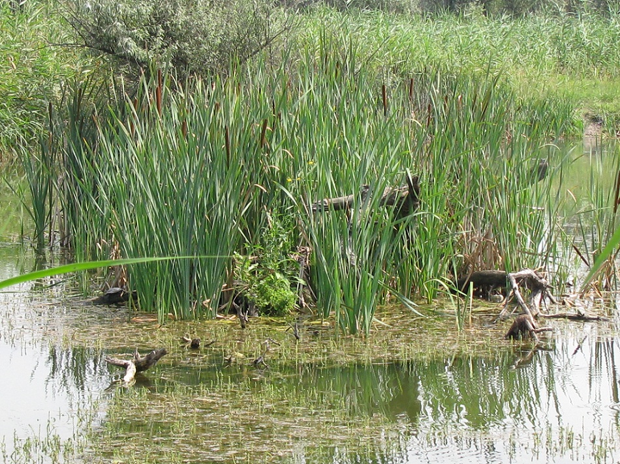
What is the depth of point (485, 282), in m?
11.09
